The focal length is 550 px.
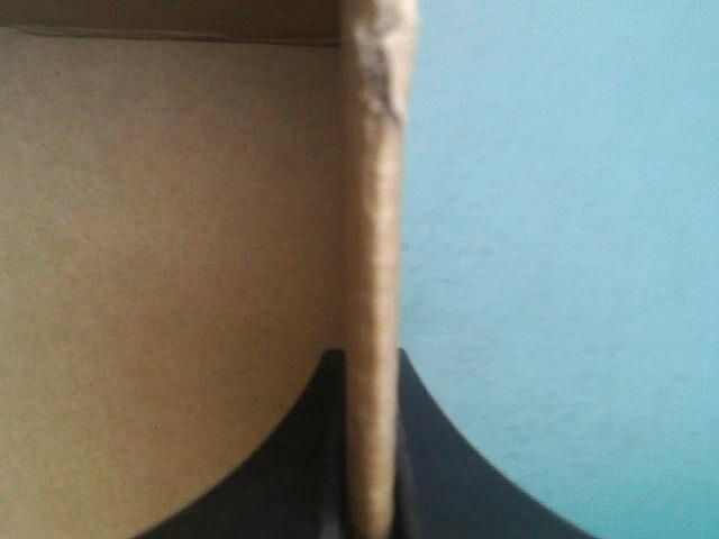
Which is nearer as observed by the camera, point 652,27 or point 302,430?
point 302,430

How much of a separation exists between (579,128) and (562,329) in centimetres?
9.8

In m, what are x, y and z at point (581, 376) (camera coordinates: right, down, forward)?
(0.108, 0.064, 0.269)

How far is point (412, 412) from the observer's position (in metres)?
0.092

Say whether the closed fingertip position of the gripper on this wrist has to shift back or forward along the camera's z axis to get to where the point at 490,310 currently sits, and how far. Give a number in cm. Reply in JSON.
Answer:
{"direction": "forward", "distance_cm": 14.2}

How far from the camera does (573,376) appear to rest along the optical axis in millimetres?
269

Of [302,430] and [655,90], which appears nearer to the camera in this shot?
[302,430]

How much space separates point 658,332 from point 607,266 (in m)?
0.042

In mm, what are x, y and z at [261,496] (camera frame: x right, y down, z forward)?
(-12, 31, 67)

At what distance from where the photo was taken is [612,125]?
0.275 meters

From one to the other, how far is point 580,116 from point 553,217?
2.03 inches

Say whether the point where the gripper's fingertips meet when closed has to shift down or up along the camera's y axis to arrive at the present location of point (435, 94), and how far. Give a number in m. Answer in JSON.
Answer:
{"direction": "up", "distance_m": 0.103}

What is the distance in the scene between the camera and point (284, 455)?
3.09 inches

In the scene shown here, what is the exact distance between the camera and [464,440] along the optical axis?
0.276 feet

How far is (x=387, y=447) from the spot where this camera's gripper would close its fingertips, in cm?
4.4

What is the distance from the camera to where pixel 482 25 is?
0.877 ft

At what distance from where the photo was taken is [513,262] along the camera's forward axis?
0.266m

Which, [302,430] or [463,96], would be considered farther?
[463,96]

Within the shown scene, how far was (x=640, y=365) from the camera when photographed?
0.897 ft

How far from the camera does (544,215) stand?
26.9cm

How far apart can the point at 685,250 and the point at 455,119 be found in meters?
0.133

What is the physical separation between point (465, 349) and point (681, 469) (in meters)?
0.124

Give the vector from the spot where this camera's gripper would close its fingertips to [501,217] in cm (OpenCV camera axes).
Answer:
(6.7, -4.5, 14.4)

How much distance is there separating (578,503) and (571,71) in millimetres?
208

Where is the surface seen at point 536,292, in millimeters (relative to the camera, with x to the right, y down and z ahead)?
(86, 24, 267)
